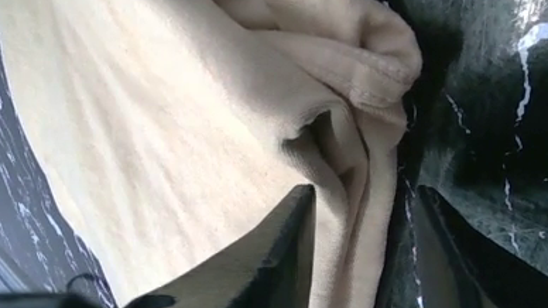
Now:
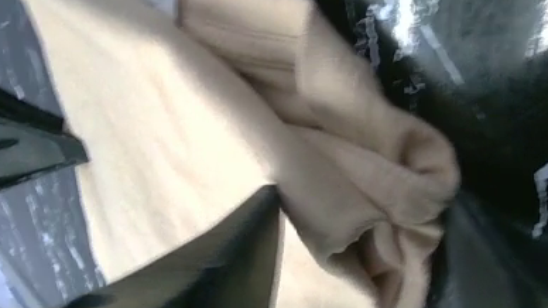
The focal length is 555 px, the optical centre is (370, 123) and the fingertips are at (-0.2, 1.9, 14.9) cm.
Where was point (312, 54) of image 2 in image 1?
out of view
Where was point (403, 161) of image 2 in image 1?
[361, 45]
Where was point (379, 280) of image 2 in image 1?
[345, 178]
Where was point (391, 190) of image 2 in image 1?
[348, 73]
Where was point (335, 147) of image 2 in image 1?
[290, 41]
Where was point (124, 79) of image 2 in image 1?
out of view
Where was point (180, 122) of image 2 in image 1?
[133, 40]
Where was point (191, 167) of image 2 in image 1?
[149, 89]
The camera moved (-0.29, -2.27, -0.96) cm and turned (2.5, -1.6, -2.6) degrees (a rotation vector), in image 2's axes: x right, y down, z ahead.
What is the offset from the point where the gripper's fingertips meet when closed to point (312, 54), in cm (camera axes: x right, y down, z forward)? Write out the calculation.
In image 1: out of view, so can't triangulate
Depth: about 15.4 cm
Right of the camera = (x - centre x) * depth / focal length = (312 - 370) * 15.4 / 555 = -1.6 cm
Down from the camera = (y - centre y) * depth / focal length = (54 - 123) * 15.4 / 555 = -1.9 cm
From the fingertips = (right, down, depth) - fingertips = (-1.6, -1.9, 15.4) - (-0.2, 1.9, 14.9) = (-1.4, -3.8, 0.5) cm
Between the fingers? no
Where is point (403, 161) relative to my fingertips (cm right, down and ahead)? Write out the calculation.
In image 1: (361, 45)
Lens distortion: small
With the camera's turn undone = (361, 45) rotated by (-2.5, 1.6, 2.6) degrees = (379, 70)
Parallax in y = 70 - 161 = -91 px
Pixels from centre = 70 - 123 = -53 px
Depth = (focal length * move down - pixels from centre * move ahead) / parallax = (555 * (-2.27) - (-53) * (-0.96)) / (-91) = (-1259.85 - 50.88) / (-91) = -1310.73 / (-91) = 14.4 cm
Right of the camera = (x - centre x) * depth / focal length = (403 - 370) * 14.4 / 555 = 0.9 cm
Down from the camera = (y - centre y) * depth / focal length = (161 - 123) * 14.4 / 555 = 1.0 cm
From the fingertips = (right, down, depth) - fingertips = (0.9, 1.0, 14.4) - (-0.2, 1.9, 14.9) = (1.1, -0.9, -0.5) cm
Between the fingers? yes
